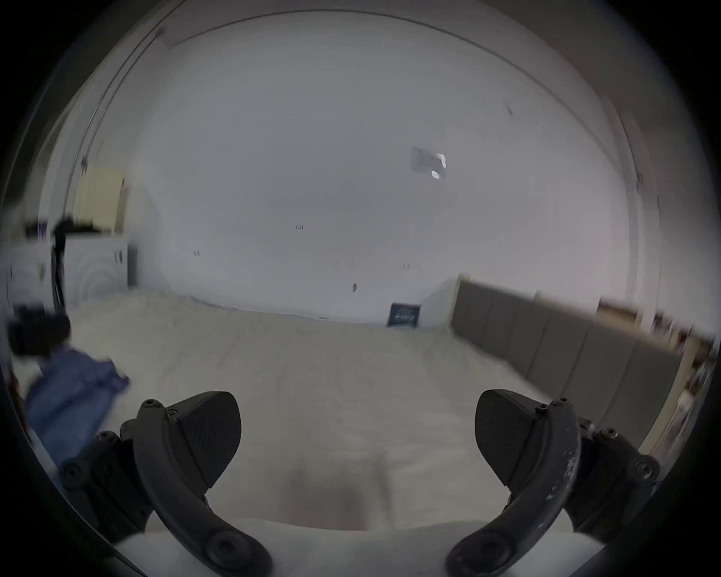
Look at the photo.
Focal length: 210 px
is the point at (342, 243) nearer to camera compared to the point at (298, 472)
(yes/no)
No.

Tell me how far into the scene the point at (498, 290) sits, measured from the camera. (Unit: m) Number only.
0.794

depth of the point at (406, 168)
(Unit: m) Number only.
1.081

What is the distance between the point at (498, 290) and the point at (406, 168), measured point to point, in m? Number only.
0.824

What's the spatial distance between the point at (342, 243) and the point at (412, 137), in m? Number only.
0.785

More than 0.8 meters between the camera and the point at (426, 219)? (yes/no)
Yes.

